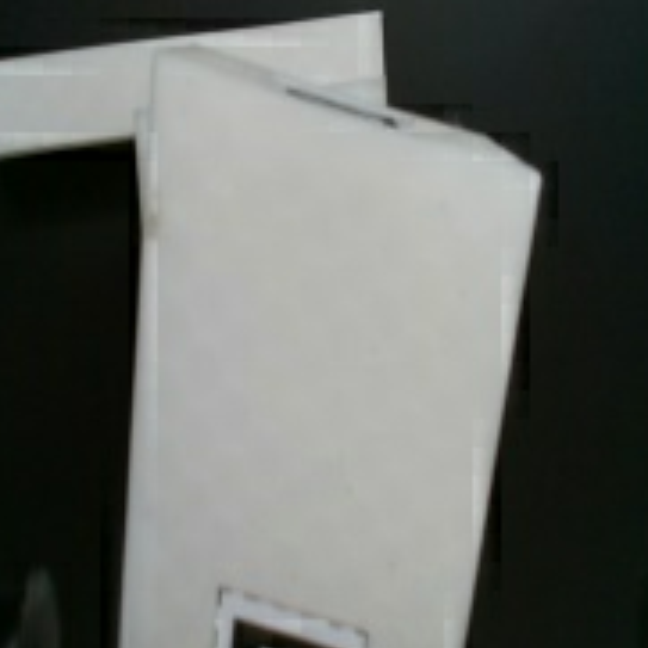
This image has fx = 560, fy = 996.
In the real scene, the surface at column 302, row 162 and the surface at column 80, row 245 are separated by 20 cm, point to point.
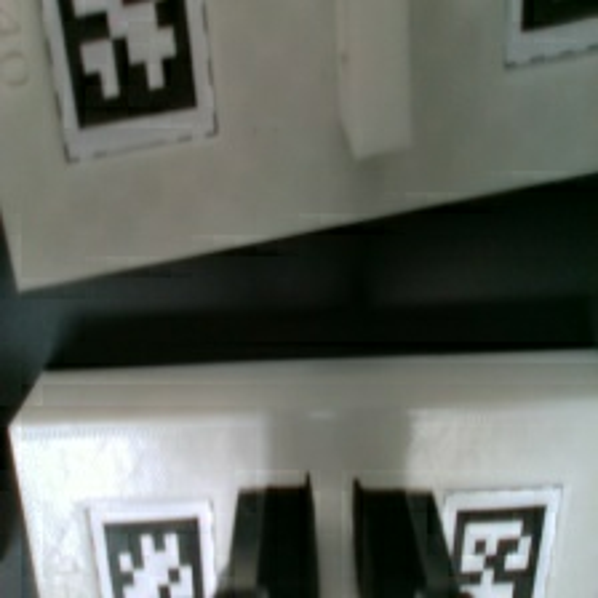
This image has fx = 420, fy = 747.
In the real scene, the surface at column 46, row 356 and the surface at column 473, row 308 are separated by 10 cm, point to point.
